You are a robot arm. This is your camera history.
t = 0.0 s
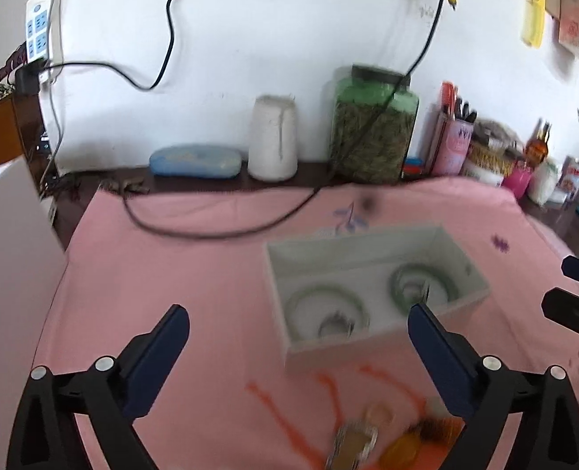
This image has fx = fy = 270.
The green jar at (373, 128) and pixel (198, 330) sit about 31.6 cm from each other.
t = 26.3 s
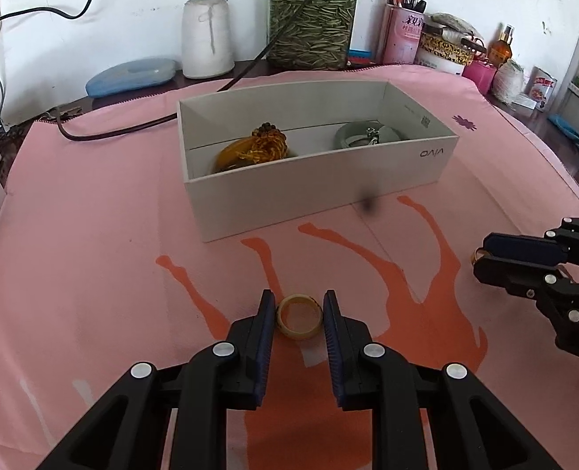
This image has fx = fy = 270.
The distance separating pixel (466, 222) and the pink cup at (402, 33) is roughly 33.6 cm.
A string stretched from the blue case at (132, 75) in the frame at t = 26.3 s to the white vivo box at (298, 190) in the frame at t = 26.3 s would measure 34.0 cm.
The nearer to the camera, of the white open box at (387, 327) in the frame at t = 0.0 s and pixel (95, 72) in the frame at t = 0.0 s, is the white open box at (387, 327) in the frame at t = 0.0 s.
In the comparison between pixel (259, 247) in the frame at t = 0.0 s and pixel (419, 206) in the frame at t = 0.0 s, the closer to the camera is pixel (259, 247) in the frame at t = 0.0 s.
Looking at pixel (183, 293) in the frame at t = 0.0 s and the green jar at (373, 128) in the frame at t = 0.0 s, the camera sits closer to pixel (183, 293) in the frame at t = 0.0 s.
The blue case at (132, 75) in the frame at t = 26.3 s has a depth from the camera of 29.2 cm.
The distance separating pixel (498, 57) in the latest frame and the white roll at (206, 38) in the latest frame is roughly 57.9 cm.
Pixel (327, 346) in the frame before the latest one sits 15.7 cm from the camera.
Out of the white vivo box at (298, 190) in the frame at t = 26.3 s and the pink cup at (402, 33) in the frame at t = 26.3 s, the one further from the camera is the pink cup.
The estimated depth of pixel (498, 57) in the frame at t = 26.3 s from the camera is 36.1 cm.
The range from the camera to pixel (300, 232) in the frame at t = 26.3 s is 15.8 cm.
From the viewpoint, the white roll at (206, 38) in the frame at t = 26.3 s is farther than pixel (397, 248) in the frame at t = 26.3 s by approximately 11.4 cm.
